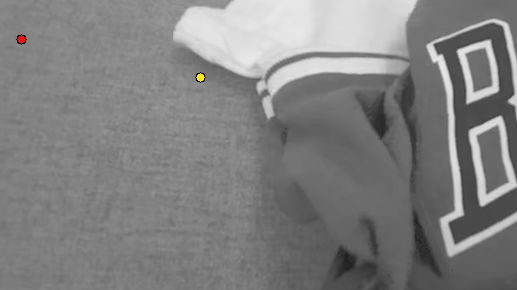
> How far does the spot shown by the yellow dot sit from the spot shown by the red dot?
about 6.5 centimeters
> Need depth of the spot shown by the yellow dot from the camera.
about 18.3 centimeters
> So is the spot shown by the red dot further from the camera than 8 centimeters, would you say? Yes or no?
yes
